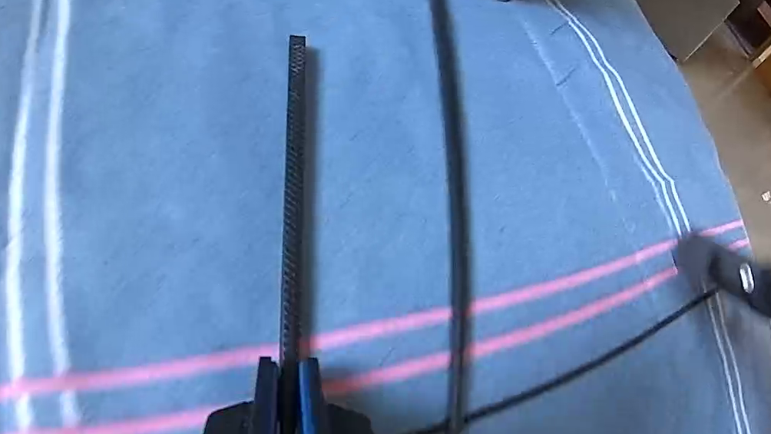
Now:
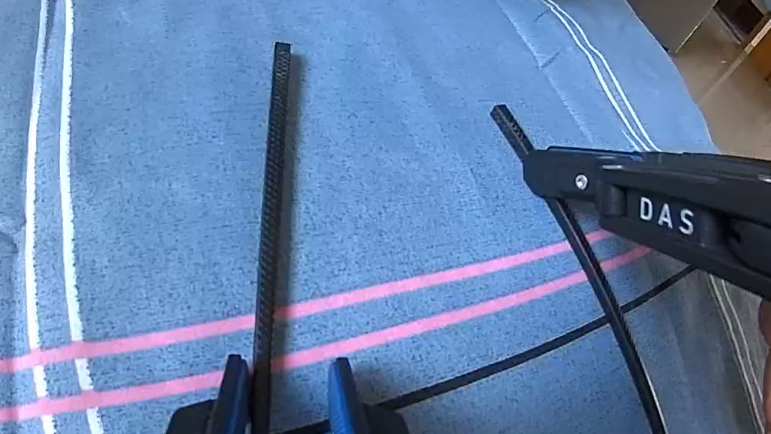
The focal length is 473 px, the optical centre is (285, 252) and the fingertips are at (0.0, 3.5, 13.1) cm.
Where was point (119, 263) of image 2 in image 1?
[106, 291]
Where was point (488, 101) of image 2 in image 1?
[498, 122]
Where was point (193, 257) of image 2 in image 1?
[184, 287]
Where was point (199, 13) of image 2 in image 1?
[201, 12]
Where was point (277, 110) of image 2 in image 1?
[295, 108]
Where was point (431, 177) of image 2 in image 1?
[434, 206]
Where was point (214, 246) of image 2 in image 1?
[206, 275]
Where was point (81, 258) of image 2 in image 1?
[67, 283]
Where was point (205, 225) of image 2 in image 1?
[197, 252]
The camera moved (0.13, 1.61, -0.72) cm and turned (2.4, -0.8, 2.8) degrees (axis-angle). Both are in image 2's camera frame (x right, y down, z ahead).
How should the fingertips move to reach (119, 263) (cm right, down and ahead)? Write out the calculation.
Match in image 1: (106, 291)
Lens distortion: small
With the camera's turn undone = (106, 291) rotated by (-2.4, 0.8, -2.8) degrees = (115, 319)
Parallax in y = 319 - 263 = 56 px
Pixels from centre = 319 - 252 = 67 px
Depth = (focal length * move down - pixels from centre * move ahead) / parallax = (473 * 1.61 - 67 * (-0.72)) / 56 = (761.53 - (-48.24)) / 56 = 809.77 / 56 = 14.5 cm
Right of the camera ≈ -5.3 cm
Down from the camera ≈ 0.4 cm
Offset = (right, down, depth) - fingertips = (-5.3, 0.4, 14.5) - (0.0, 3.5, 13.1) = (-5.3, -3.1, 1.4) cm
Between the fingers? no
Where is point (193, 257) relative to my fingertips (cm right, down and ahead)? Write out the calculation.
Match in image 1: (184, 287)
Lens distortion: small
With the camera's turn undone = (184, 287) rotated by (-2.4, 0.8, -2.8) degrees = (193, 312)
Parallax in y = 312 - 257 = 55 px
Pixels from centre = 312 - 252 = 60 px
Depth = (focal length * move down - pixels from centre * move ahead) / parallax = (473 * 1.61 - 60 * (-0.72)) / 55 = (761.53 - (-43.2)) / 55 = 804.73 / 55 = 14.6 cm
Right of the camera = (x - centre x) * depth / focal length = (193 - 285) * 14.6 / 473 = -2.8 cm
Down from the camera = (y - centre y) * depth / focal length = (257 - 252) * 14.6 / 473 = 0.2 cm
Offset = (right, down, depth) - fingertips = (-2.8, 0.2, 14.6) - (0.0, 3.5, 13.1) = (-2.8, -3.3, 1.5) cm
Between the fingers? no
